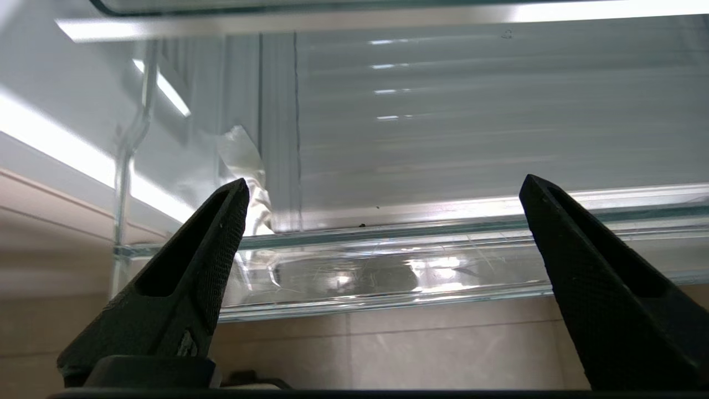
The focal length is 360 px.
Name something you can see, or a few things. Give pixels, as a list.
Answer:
- fridge drawer (388,272)

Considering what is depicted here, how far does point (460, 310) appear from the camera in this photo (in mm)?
1059
